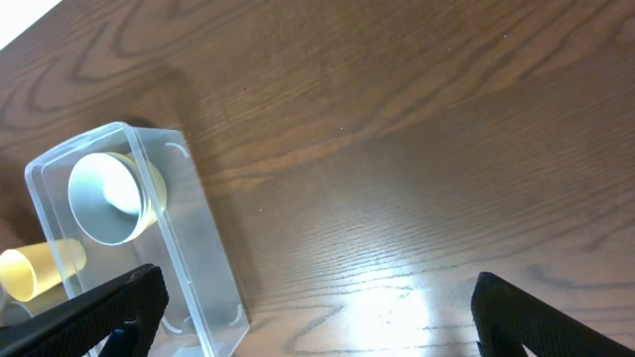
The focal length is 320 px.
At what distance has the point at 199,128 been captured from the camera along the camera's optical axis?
421mm

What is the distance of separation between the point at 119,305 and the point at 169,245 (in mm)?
284

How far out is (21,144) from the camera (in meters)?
0.530

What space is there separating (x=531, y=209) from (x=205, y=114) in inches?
15.27

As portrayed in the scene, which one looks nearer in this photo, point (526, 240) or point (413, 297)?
point (526, 240)

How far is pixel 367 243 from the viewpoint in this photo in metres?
0.378

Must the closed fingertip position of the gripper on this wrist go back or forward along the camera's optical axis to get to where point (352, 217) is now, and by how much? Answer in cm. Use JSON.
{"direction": "forward", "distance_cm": 28.3}

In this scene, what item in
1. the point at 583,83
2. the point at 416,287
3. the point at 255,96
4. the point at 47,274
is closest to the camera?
the point at 583,83

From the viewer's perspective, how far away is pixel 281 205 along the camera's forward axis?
0.403 meters

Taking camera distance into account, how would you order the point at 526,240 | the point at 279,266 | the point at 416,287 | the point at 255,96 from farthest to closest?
the point at 279,266 > the point at 255,96 > the point at 416,287 > the point at 526,240

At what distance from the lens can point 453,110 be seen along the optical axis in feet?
1.077

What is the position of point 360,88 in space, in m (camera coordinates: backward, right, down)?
(-0.353, 0.050, -0.097)

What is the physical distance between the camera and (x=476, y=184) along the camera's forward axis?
0.333 m

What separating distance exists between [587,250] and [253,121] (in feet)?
1.246

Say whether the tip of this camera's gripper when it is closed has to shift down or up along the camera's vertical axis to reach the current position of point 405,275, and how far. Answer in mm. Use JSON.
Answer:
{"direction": "down", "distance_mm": 78}

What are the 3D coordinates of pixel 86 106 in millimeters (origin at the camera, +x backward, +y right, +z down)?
(-475, -339, -105)

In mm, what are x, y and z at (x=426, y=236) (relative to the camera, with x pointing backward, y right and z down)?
(-356, 124, 66)

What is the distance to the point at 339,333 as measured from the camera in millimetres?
406

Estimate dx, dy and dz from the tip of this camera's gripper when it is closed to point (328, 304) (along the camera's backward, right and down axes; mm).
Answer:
(-310, 18, 126)

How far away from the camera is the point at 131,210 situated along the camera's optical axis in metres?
0.458

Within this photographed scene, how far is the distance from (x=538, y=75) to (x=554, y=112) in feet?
0.125

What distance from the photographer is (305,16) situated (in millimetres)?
359

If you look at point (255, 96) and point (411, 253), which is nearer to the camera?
point (411, 253)

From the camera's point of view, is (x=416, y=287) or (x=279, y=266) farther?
(x=279, y=266)

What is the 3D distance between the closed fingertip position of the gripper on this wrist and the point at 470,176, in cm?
29.0

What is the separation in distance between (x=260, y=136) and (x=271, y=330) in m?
0.262

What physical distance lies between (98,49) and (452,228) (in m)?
0.524
